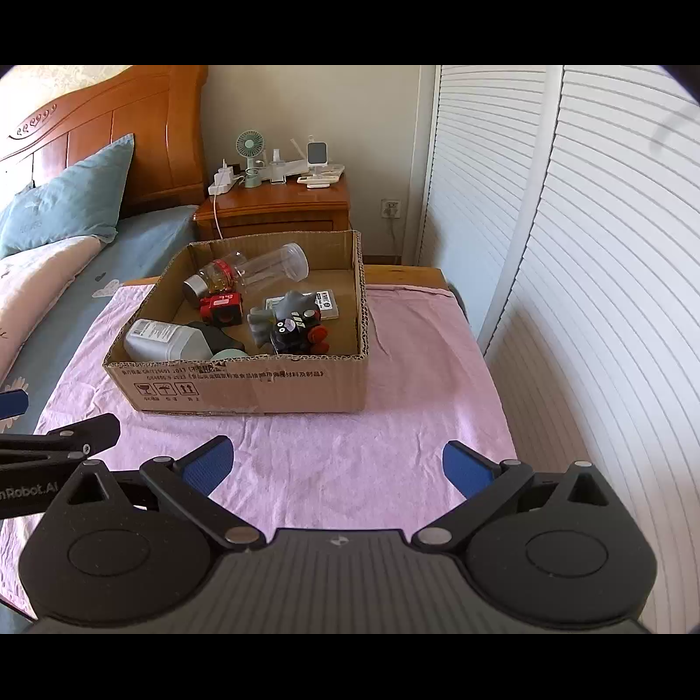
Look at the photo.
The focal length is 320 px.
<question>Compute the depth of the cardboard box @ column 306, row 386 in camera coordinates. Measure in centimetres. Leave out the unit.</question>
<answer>27.1</answer>
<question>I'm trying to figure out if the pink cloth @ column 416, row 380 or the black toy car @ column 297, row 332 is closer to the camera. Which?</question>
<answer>black toy car</answer>
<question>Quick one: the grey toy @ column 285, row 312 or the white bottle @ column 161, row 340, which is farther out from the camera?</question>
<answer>grey toy</answer>
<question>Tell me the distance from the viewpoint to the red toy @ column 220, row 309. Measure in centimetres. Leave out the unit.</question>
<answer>34.9</answer>
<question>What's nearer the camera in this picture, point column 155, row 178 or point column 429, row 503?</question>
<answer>point column 429, row 503</answer>
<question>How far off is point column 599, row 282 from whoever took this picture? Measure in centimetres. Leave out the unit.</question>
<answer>31.9</answer>
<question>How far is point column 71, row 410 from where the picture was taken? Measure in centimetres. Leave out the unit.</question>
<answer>30.4</answer>
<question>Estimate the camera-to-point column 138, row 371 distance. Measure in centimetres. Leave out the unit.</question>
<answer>25.3</answer>
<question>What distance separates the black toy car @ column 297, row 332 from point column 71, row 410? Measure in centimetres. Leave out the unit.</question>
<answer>30.9</answer>
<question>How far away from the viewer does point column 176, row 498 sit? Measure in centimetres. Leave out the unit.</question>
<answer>6.6</answer>
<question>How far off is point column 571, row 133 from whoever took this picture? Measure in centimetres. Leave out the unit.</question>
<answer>29.0</answer>
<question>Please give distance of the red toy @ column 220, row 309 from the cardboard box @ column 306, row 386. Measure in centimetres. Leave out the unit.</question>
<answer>15.4</answer>
